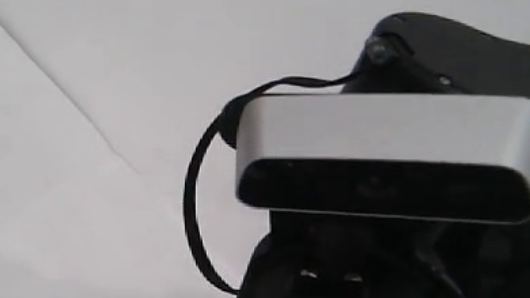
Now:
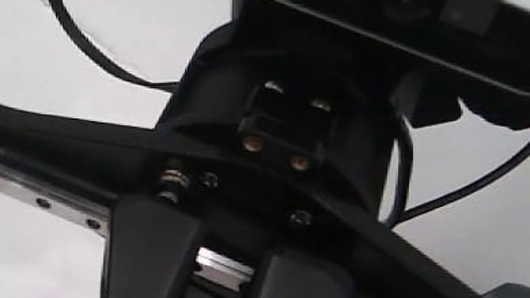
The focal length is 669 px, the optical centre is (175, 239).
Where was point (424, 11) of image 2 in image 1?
moved
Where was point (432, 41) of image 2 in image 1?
moved
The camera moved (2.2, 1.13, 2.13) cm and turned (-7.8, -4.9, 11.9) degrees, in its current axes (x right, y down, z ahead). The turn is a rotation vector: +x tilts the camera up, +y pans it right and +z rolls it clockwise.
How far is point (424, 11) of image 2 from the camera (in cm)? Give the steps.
Same point in image 1: it moved, so can't triangulate
Depth ~ 13.9 cm
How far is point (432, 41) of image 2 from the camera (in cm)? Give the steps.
Same point in image 1: it moved, so can't triangulate
Depth ~ 13.9 cm
